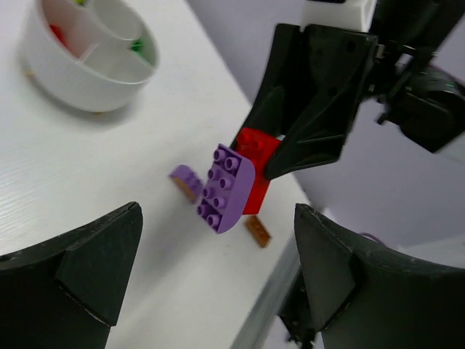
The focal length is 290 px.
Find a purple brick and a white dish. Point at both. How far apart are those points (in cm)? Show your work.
Purple brick: at (231, 174), depth ~ 20.0 cm
White dish: at (96, 74), depth ~ 31.2 cm
Offset across the image ~ 18.4 cm
Depth offset = 31.2 - 20.0 = 11.2 cm
Distance = sqrt(offset across the image**2 + depth offset**2) = sqrt(18.4**2 + 11.2**2) = 21.5 cm
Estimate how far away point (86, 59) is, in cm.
34.1
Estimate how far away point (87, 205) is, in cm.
35.1
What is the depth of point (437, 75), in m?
0.28
